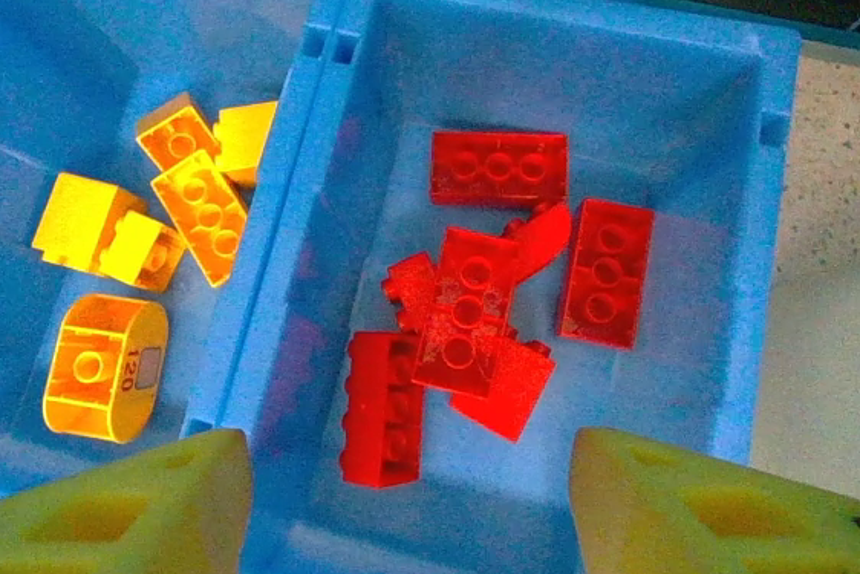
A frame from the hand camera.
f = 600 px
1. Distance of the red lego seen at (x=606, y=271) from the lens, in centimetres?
It's 26.9 centimetres away.
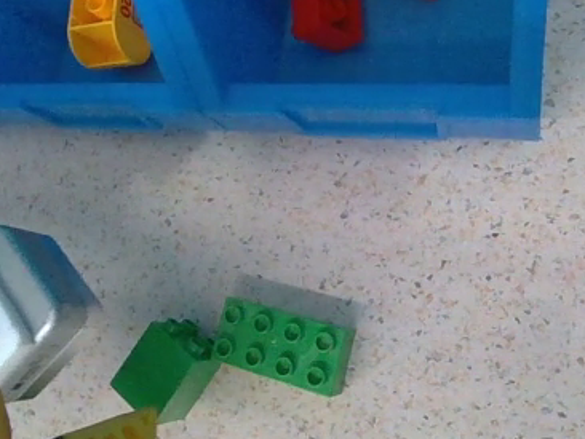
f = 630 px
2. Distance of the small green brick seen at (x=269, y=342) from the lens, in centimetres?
It's 29.6 centimetres away.
